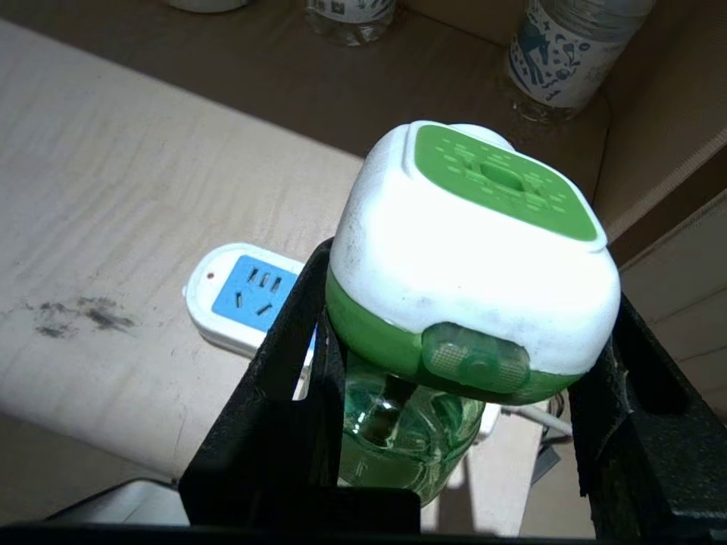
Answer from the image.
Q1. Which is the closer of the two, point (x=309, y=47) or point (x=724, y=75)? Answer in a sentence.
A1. Point (x=724, y=75) is closer to the camera.

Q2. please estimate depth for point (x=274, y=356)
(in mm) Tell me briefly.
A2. Roughly 89 mm from the viewpoint.

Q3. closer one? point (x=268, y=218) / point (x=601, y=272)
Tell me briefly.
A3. Looks like point (x=601, y=272).

